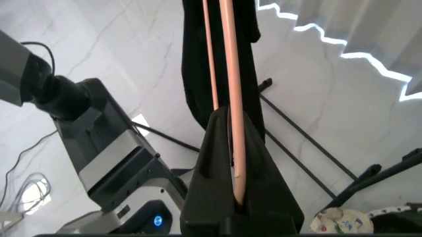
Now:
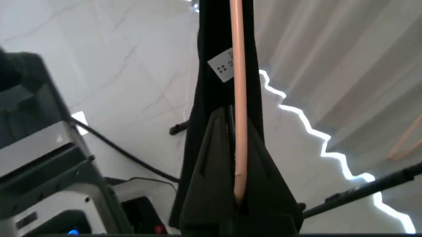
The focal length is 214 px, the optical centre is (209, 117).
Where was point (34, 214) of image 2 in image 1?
[127, 206]
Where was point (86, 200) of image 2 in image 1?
[162, 191]
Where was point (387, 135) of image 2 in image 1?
out of view
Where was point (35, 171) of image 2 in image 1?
[118, 173]
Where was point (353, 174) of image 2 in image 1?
out of view
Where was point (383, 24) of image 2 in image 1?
out of view
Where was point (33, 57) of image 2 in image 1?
[94, 81]
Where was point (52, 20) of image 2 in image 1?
[98, 41]
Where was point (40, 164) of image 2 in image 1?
[121, 168]
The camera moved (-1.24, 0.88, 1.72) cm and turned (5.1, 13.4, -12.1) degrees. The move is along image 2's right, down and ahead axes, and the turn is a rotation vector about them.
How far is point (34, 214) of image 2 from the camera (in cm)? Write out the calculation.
Match in image 1: (127, 206)
Lens distortion: too large to triangulate
Estimated depth ≈ 30.8 cm
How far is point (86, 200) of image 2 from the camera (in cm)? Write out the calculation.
Match in image 1: (162, 191)
Lens distortion: small
With the camera's turn undone = (162, 191) rotated by (-5.1, -13.4, 12.1) degrees = (84, 202)
Shift in x = 84 − 86 = -2 px, too small to triangulate
Estimated depth ≈ 32.2 cm
